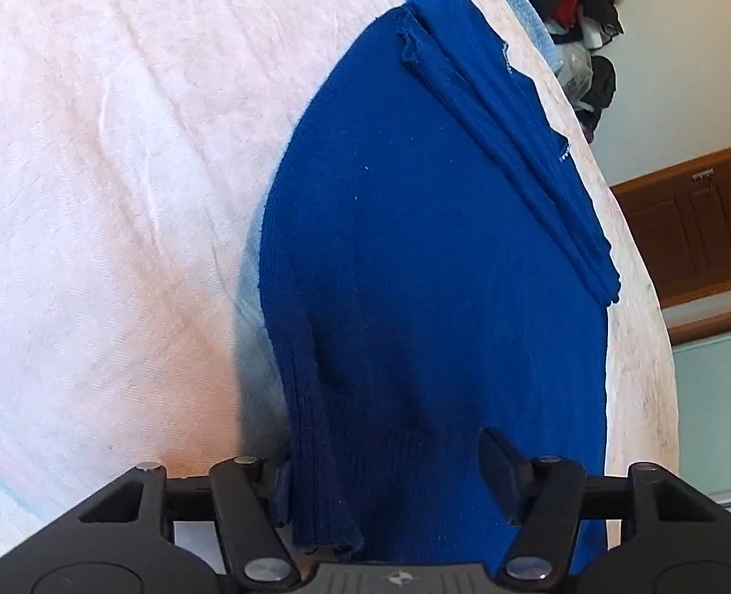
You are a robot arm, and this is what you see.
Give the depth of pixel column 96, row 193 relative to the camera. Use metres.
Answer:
0.123 m.
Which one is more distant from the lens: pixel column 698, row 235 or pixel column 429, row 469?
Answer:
Pixel column 698, row 235.
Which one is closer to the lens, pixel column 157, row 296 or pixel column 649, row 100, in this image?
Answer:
Pixel column 157, row 296.
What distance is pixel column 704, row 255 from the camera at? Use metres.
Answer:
2.154 m.
